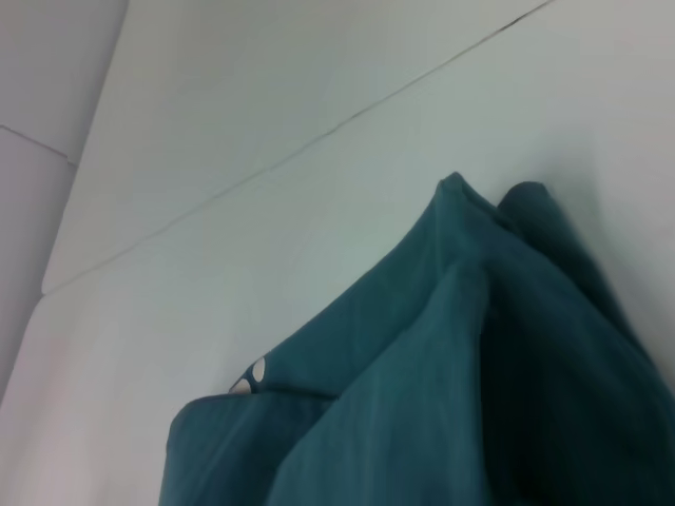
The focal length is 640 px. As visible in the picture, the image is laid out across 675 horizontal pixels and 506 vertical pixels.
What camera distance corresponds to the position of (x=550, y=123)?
30.2 centimetres

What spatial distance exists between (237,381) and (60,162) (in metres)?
0.67

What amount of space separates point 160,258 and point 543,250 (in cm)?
40.8

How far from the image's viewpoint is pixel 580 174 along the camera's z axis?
10.95 inches

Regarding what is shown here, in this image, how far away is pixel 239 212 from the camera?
504mm

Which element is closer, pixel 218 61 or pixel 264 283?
pixel 264 283

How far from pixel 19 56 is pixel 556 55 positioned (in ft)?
2.77

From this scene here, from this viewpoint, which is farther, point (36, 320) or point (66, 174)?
point (66, 174)

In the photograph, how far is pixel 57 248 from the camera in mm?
847

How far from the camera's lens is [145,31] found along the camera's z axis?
36.44 inches

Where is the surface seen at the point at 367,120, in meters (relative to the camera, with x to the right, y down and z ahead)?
(0.016, -0.088, 0.418)

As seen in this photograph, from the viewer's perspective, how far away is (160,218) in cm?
62.1

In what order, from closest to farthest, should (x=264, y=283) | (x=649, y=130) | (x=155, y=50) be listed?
(x=649, y=130) < (x=264, y=283) < (x=155, y=50)

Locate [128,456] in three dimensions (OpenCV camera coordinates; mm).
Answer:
(-163, 152, 487)

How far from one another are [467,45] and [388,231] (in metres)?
0.12

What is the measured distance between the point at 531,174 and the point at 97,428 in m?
0.43

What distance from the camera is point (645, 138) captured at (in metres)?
0.26

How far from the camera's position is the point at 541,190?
0.28m

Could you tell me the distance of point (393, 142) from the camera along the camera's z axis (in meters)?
0.39

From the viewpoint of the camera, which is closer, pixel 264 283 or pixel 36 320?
pixel 264 283

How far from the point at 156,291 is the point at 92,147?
43.2 cm

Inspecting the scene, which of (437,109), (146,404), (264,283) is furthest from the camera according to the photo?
(146,404)

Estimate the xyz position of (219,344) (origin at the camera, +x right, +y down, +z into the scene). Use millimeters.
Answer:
(-87, 62, 449)
